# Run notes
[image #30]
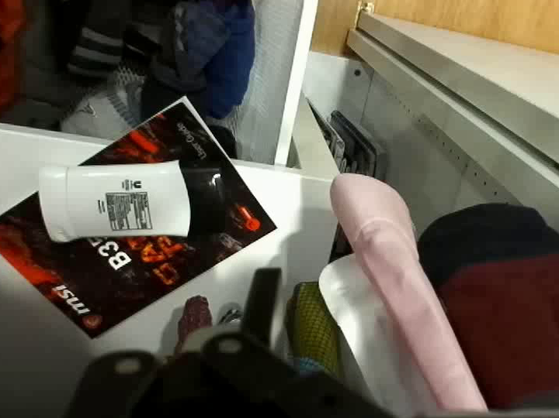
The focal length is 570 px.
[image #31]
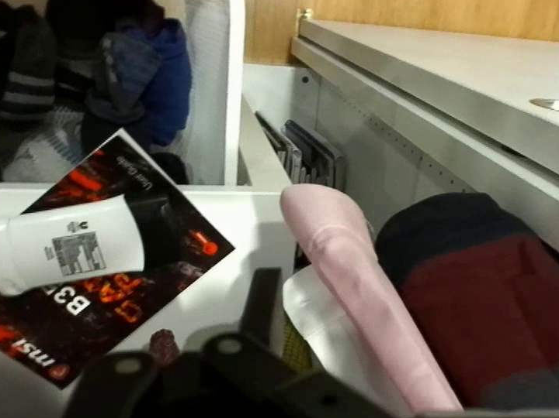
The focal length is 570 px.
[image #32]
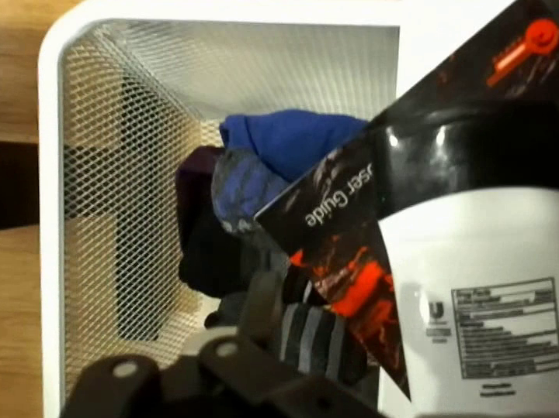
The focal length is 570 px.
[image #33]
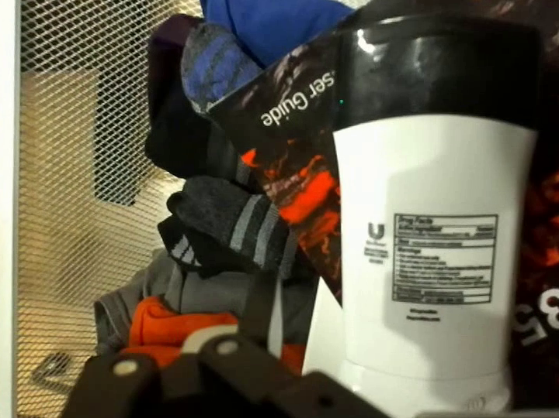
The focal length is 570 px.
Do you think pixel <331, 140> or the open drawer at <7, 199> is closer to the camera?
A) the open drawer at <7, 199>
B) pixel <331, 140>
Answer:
B)
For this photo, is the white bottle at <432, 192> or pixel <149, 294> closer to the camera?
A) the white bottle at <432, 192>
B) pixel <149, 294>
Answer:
A)
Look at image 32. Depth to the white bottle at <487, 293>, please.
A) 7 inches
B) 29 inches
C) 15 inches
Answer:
A)
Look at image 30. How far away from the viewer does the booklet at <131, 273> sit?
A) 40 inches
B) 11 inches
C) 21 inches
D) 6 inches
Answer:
C)
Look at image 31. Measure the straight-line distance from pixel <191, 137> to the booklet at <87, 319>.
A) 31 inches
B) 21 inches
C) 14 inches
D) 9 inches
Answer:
D)
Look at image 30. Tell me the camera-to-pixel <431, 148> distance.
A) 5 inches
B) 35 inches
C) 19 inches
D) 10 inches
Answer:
B)
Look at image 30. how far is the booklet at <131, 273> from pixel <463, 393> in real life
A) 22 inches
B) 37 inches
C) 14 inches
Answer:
C)
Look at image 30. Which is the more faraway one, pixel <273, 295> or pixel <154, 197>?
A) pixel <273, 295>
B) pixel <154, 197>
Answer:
B)
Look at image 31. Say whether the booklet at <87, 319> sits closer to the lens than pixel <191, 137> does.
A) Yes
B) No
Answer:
A)
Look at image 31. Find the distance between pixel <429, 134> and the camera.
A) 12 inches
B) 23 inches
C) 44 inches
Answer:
B)
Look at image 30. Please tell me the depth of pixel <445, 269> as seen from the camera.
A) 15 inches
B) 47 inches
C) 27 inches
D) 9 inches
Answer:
A)
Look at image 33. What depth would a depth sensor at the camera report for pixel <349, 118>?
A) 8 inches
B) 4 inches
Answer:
A)
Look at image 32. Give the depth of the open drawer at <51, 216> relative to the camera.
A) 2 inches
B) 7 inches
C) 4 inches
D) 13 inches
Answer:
D)
